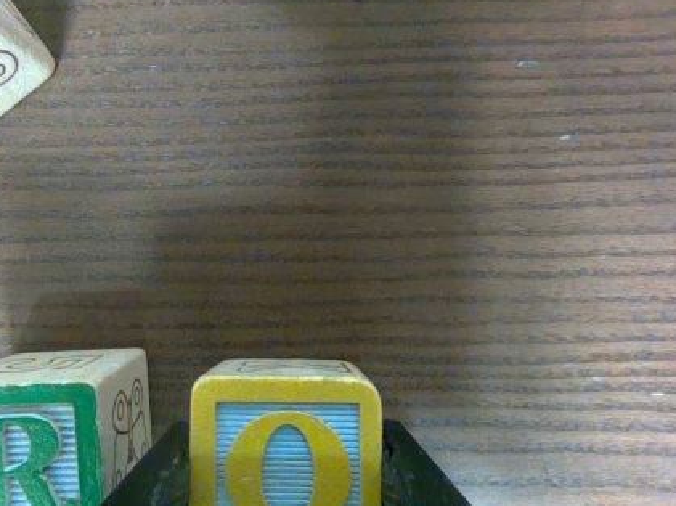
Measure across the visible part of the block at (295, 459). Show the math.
True size ≈ 2.9 cm
Edges: (191, 459), (381, 459)
Size in the image = 381 - 191 = 190 px
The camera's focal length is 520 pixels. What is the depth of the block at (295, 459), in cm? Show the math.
Depth = focal length × true size / size in the image = 520 × 2.9 / 190 = 7.9 cm
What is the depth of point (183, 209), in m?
0.112
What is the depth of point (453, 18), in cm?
10.9
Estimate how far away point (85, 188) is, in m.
0.112
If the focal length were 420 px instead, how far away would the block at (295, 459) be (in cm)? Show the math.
Depth = focal length × true size / size in the image = 420 × 2.9 / 190 = 6.4 cm
